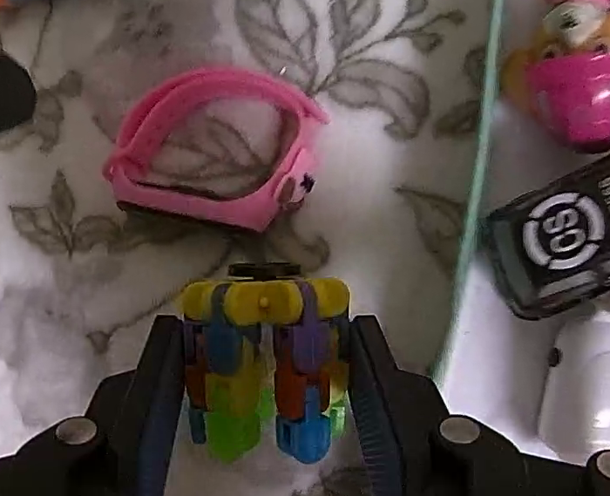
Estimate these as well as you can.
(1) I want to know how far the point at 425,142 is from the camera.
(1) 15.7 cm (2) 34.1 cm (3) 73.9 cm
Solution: 1
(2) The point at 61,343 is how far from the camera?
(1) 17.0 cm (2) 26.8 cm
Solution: 1
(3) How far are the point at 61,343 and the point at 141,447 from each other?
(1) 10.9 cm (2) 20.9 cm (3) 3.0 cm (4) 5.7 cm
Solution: 1
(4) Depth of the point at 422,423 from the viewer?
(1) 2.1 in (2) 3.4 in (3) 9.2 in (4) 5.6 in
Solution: 2
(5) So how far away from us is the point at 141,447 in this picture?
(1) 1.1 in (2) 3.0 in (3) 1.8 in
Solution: 2
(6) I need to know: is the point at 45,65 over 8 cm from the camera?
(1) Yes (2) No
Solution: 1
